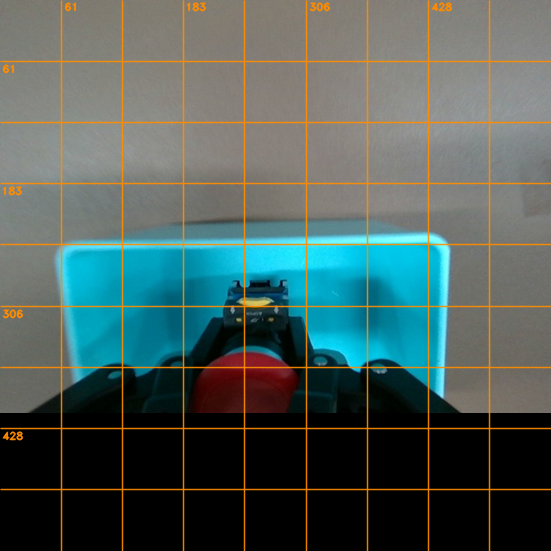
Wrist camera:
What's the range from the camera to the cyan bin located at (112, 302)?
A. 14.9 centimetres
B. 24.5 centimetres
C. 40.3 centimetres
A. 14.9 centimetres
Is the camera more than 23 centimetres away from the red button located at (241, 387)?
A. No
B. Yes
A. No
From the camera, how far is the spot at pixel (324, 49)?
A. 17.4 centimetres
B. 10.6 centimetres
A. 17.4 centimetres
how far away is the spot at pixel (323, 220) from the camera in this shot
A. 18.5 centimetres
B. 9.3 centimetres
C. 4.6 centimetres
A. 18.5 centimetres
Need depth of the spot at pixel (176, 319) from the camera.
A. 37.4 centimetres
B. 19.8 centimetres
B. 19.8 centimetres
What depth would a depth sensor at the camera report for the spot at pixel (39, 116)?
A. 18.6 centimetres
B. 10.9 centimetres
A. 18.6 centimetres
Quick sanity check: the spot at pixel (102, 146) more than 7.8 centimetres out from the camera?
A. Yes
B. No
A. Yes
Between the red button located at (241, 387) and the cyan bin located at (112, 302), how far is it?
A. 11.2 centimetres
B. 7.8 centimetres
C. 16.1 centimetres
B. 7.8 centimetres
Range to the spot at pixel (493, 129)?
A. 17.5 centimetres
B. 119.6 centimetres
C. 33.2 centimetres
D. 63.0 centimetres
A. 17.5 centimetres
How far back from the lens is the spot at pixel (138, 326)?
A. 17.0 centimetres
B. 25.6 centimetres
A. 17.0 centimetres
